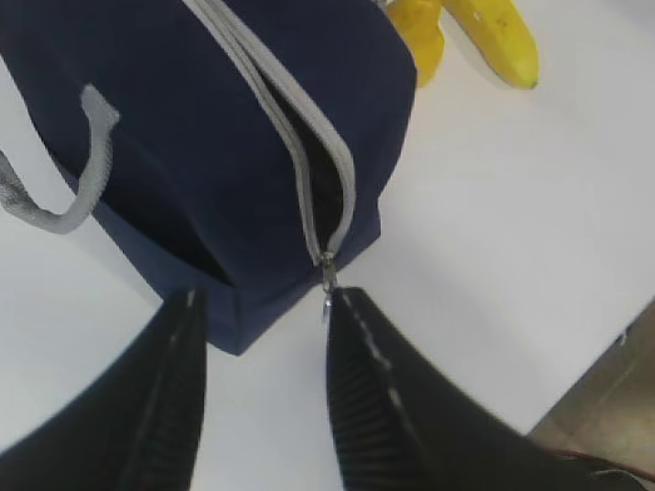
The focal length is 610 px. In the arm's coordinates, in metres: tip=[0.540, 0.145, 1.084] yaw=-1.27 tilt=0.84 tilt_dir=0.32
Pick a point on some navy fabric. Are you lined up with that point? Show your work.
Navy fabric: at (198, 206)
Going straight down, the gripper lands at: (265, 437)
Gap right in the image ≈ -0.026 m
Gap up in the image ≈ 0.068 m
Image right, in the arm's axes = (cos(yaw), sin(yaw)) = (cos(-1.27), sin(-1.27)) = (0.296, -0.955)
Image up, in the arm's axes = (-sin(yaw), cos(yaw)) = (0.955, 0.296)
Move = gap right × image right + gap up × image up = -0.026 × (0.296, -0.955) + 0.068 × (0.955, 0.296) = (0.057, 0.045) m
Goal = tip + move = (0.540, 0.145) + (0.057, 0.045) = (0.597, 0.190) m
Distance to move = √(0.057² + 0.045²) = 0.073 m
Lined up (within 0.02 m)? 0.073 ≥ 0.02, so no
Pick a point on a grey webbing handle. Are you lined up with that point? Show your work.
Grey webbing handle: at (3, 183)
Going straight down, the gripper lands at: (265, 437)
Gap right in the image ≈ -0.142 m
Gap up in the image ≈ 0.116 m
Image right, in the arm's axes = (cos(yaw), sin(yaw)) = (cos(-1.27), sin(-1.27)) = (0.296, -0.955)
Image up, in the arm's axes = (-sin(yaw), cos(yaw)) = (0.955, 0.296)
Move = gap right × image right + gap up × image up = -0.142 × (0.296, -0.955) + 0.116 × (0.955, 0.296) = (0.069, 0.170) m
Goal = tip + move = (0.540, 0.145) + (0.069, 0.170) = (0.609, 0.315) m
Distance to move = √(0.069² + 0.170²) = 0.183 m
Lined up (within 0.02 m)? 0.183 ≥ 0.02, so no
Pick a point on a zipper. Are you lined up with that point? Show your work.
Zipper: at (248, 53)
Going straight down, the gripper lands at: (265, 437)
Gap right in the image ≈ -0.008 m
Gap up in the image ≈ 0.126 m
Image right, in the arm's axes = (cos(yaw), sin(yaw)) = (cos(-1.27), sin(-1.27)) = (0.296, -0.955)
Image up, in the arm's axes = (-sin(yaw), cos(yaw)) = (0.955, 0.296)
Move = gap right × image right + gap up × image up = -0.008 × (0.296, -0.955) + 0.126 × (0.955, 0.296) = (0.118, 0.045) m
Goal = tip + move = (0.540, 0.145) + (0.118, 0.045) = (0.658, 0.190) m
Distance to move = √(0.118² + 0.045²) = 0.126 m
Lined up (within 0.02 m)? 0.126 ≥ 0.02, so no
